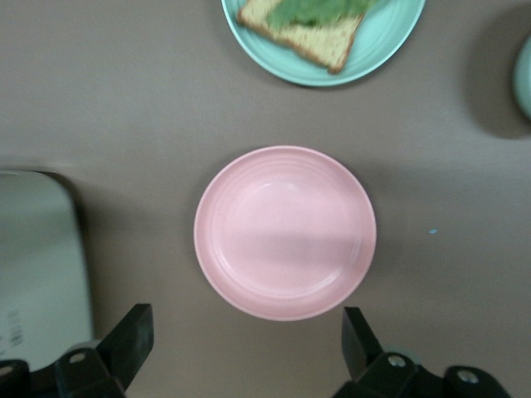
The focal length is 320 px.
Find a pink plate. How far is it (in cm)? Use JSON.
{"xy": [284, 228], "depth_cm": 37.7}
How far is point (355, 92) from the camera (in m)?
0.346
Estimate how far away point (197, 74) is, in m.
0.347
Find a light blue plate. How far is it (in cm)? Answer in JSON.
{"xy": [386, 26], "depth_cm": 32.4}
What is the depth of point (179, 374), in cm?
41.7
